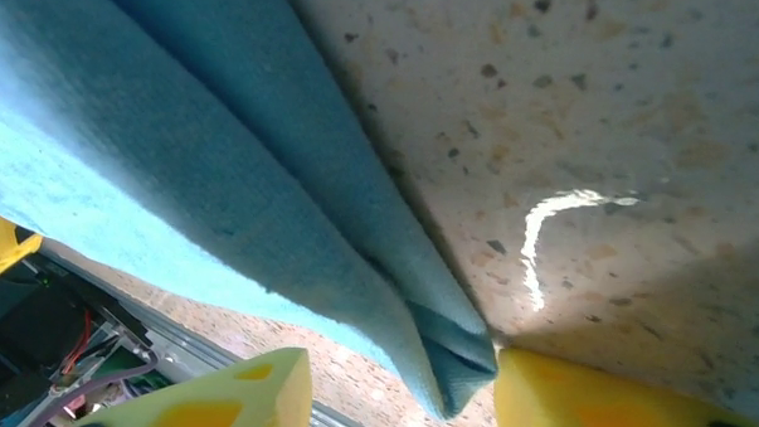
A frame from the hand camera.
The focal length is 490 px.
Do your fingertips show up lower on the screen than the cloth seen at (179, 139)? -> Yes.
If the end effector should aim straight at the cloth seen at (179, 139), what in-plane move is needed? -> Move 2.5 cm to the left and 5.3 cm up.
